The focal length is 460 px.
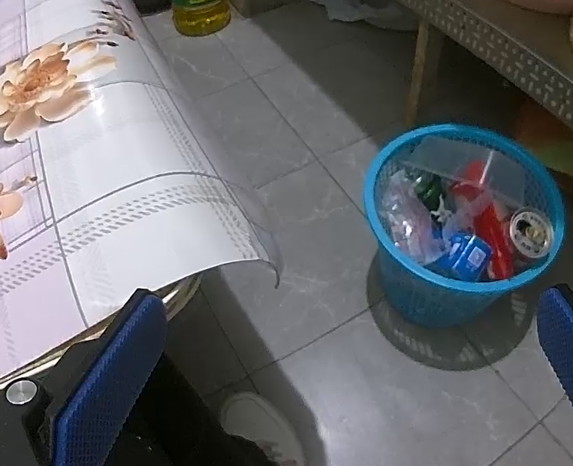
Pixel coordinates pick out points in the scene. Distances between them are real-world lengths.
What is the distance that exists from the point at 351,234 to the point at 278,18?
2.316 feet

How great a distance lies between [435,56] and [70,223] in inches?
25.32

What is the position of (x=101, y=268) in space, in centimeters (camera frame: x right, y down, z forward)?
(-8.4, 1.8, 19.7)

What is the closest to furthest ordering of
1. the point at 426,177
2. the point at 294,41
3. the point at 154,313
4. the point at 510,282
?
the point at 154,313, the point at 510,282, the point at 426,177, the point at 294,41

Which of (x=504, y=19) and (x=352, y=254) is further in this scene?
(x=352, y=254)

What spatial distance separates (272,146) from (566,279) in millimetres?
590

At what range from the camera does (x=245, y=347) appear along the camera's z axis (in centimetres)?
66.8

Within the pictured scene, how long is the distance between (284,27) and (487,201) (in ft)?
2.801

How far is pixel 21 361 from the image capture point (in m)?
0.176

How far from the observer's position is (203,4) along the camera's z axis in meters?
1.058

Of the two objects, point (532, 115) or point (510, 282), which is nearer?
point (510, 282)

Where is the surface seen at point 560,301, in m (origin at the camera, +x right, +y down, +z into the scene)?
(0.063, 0.018, 0.094)

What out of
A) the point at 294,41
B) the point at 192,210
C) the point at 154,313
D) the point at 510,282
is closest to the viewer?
the point at 154,313

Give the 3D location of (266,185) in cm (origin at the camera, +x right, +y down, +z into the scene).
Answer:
(-3.5, -8.5, 82.9)

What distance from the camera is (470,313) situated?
563mm

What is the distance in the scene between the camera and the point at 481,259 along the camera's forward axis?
18.39 inches

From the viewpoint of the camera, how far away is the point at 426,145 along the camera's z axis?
22.75 inches

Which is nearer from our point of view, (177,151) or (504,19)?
(177,151)

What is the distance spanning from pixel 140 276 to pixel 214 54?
3.268ft

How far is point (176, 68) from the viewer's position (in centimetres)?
104.8

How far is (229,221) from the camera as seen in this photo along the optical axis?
0.739ft

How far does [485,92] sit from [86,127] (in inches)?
34.74

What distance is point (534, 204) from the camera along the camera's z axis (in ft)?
1.741
